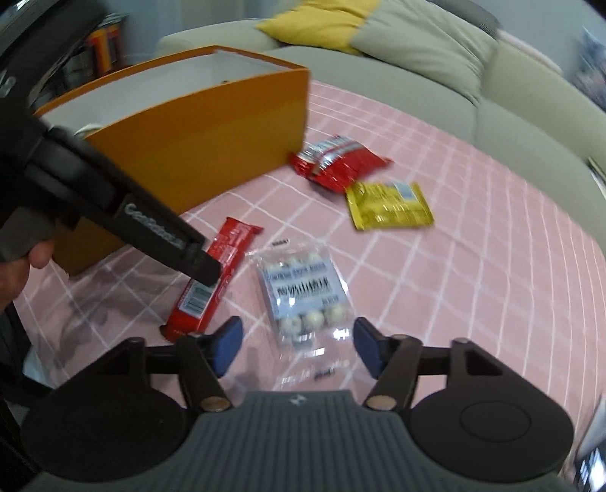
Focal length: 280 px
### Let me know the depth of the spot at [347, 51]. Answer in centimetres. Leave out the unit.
72.6

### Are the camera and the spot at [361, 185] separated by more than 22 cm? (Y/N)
Y

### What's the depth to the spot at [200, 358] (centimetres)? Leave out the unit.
7.6

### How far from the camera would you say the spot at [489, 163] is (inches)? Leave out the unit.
15.1

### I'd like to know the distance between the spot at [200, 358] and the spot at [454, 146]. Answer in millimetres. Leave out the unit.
483

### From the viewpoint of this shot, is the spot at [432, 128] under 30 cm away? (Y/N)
N

